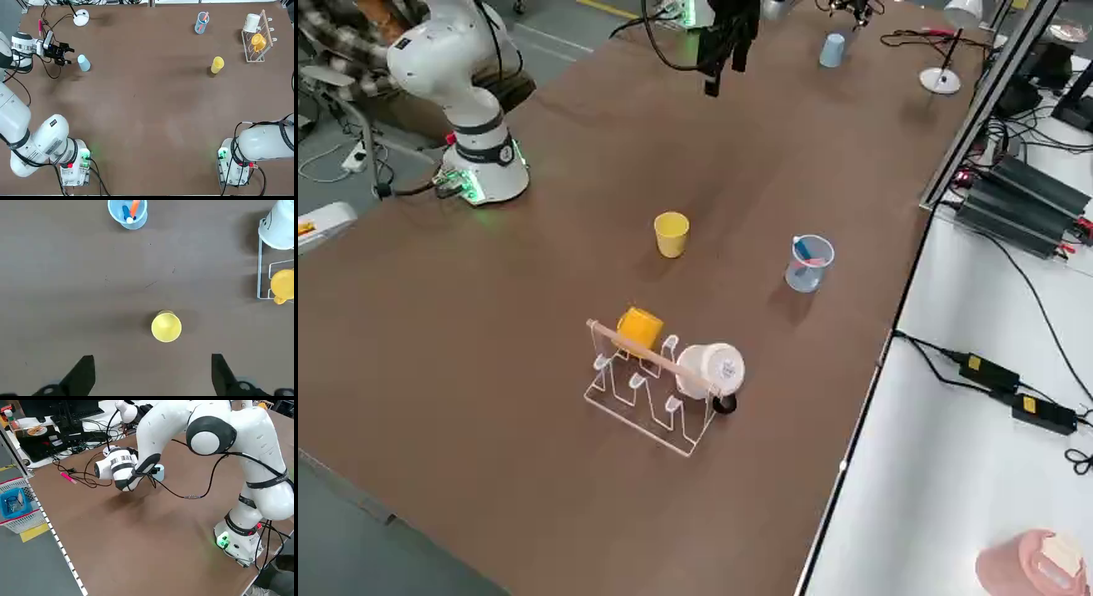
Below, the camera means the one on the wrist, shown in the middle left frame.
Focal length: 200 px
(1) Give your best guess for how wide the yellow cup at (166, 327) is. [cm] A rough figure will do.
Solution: Maybe 8 cm.
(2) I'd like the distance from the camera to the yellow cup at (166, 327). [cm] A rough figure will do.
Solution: The camera is 53 cm from the yellow cup at (166, 327).
